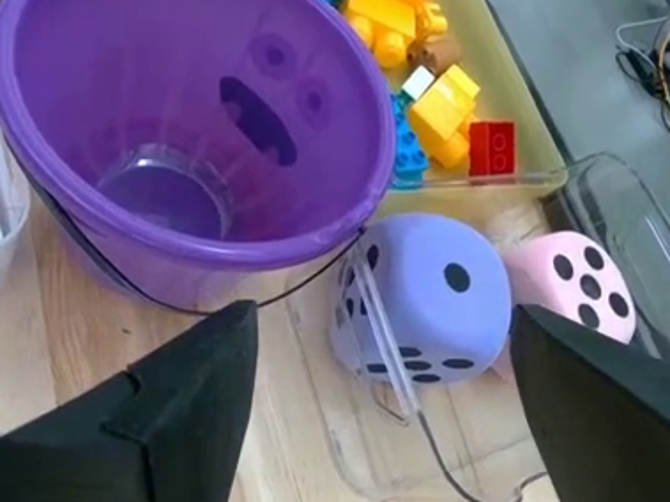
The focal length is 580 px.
What's the camera's distance to the purple die at pixel (421,304)? Answer: around 29.5 cm
Along the gripper's forward direction, how far do the fingertips have left to the purple cup at pixel (191,101)? Answer: around 24.5 cm
In this wrist-cam shot, is the purple die at pixel (421,304) right of the fingers? Answer: yes
